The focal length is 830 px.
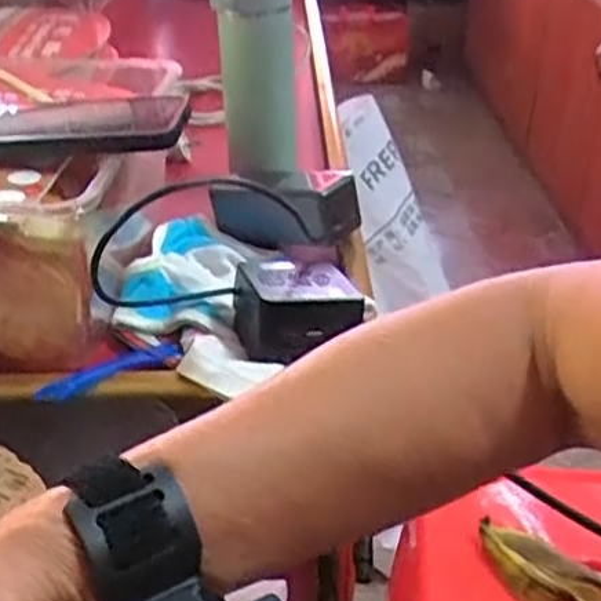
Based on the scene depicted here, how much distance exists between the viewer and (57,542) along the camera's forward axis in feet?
0.845

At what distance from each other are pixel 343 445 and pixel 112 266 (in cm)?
37.0

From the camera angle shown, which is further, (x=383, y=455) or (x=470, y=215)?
(x=470, y=215)

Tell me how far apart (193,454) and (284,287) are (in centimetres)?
29.2

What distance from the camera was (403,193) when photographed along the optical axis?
1252 millimetres

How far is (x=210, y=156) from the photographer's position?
94.9 cm

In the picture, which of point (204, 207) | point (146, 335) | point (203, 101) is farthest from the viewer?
point (203, 101)

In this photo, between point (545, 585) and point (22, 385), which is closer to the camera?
point (22, 385)

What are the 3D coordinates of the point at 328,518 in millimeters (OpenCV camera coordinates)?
(11, 82, 309)

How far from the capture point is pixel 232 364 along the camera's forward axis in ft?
1.770

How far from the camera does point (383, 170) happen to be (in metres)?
1.230

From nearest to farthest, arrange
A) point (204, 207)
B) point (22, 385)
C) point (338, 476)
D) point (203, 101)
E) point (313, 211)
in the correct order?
point (338, 476) < point (22, 385) < point (313, 211) < point (204, 207) < point (203, 101)

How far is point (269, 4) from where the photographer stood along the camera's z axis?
758 mm

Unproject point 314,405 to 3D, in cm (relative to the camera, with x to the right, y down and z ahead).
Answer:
(0.5, 3.8, 30.2)

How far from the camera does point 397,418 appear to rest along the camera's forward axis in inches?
12.11

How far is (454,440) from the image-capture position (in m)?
0.315

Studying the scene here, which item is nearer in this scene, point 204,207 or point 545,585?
point 545,585

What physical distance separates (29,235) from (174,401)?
5.56 inches

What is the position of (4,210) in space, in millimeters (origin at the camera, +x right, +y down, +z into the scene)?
(-173, -53, 485)

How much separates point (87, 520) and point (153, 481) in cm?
2.5

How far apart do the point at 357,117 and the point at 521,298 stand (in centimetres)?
92.9

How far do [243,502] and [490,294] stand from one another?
128 millimetres

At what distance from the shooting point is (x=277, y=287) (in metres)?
0.569
